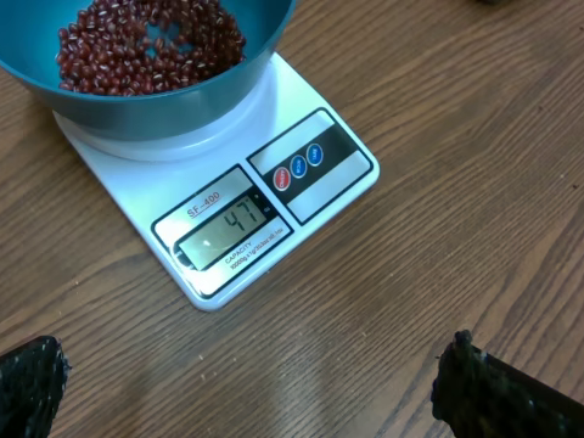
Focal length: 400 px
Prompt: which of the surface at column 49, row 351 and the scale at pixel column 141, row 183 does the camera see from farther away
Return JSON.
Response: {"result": "scale at pixel column 141, row 183"}

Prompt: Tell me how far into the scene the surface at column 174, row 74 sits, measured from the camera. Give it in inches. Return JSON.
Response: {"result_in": 9.3}

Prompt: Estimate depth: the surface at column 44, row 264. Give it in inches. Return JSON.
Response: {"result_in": 9.0}

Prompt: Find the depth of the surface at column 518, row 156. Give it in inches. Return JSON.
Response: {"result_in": 12.1}

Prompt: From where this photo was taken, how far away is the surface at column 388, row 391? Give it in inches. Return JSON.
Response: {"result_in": 9.2}

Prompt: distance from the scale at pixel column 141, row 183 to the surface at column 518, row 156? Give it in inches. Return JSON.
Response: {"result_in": 10.6}

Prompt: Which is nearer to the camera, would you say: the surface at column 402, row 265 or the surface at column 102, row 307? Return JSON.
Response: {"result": "surface at column 102, row 307"}

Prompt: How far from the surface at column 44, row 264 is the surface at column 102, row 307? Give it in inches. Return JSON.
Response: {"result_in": 1.8}

